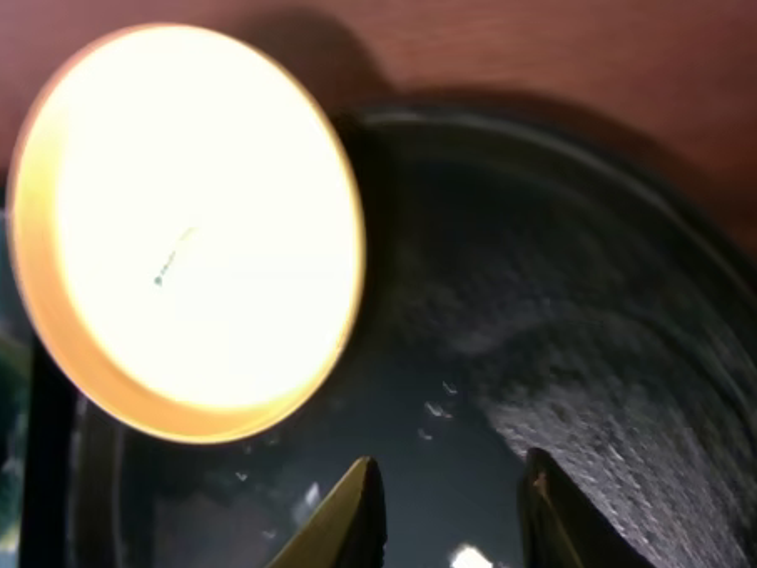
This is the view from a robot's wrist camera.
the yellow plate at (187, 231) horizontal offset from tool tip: 12 cm to the left
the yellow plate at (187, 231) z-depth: 26 cm
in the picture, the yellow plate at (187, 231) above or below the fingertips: above
